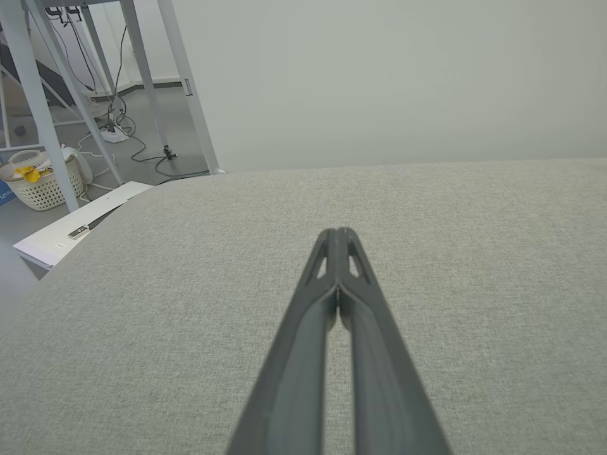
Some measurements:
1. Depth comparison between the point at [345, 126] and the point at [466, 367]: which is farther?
the point at [345, 126]
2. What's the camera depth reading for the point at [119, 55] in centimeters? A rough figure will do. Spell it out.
two hundred thirty-one centimetres
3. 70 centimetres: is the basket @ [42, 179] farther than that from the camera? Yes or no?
yes
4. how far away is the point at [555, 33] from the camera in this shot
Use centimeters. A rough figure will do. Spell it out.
forty-seven centimetres
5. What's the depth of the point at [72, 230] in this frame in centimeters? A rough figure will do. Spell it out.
seventy-four centimetres
